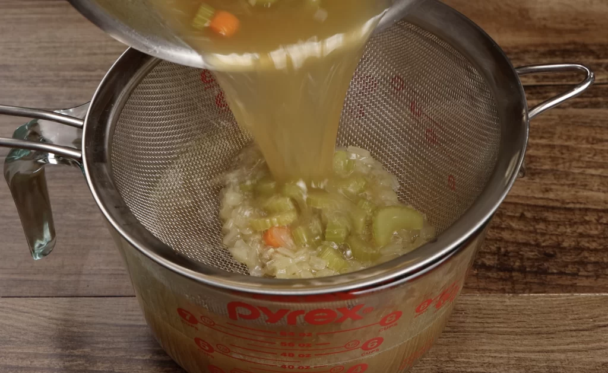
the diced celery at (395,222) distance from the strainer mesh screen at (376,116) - 3.1 inches
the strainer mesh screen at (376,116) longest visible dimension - 7.4 inches
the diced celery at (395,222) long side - 0.9 inches
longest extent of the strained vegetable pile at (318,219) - 3.7 inches
